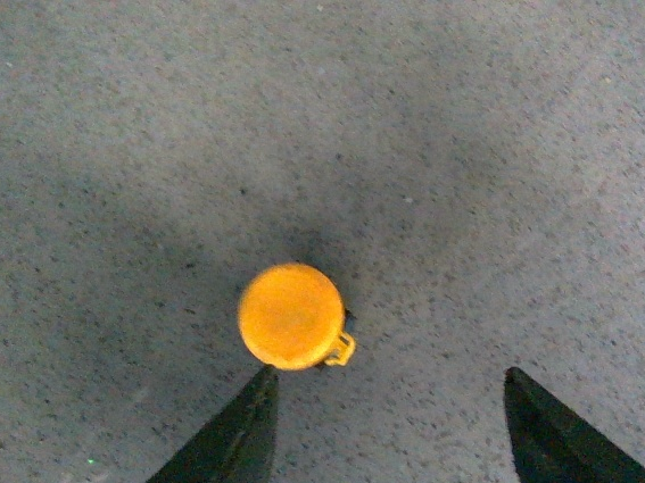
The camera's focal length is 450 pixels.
breadth of the yellow button @ column 290, row 307: 4 cm
camera depth of the yellow button @ column 290, row 307: 16 cm
